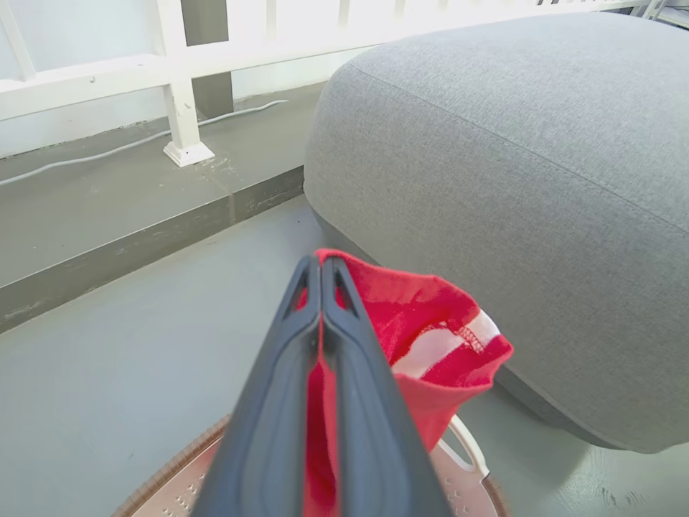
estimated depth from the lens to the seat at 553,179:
0.317m
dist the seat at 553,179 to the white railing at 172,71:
0.540m
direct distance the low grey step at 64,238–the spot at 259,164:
0.345m
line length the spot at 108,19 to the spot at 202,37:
0.177m
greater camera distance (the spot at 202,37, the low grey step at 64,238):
the spot at 202,37
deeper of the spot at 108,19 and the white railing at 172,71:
the spot at 108,19
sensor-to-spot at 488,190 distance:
0.342m
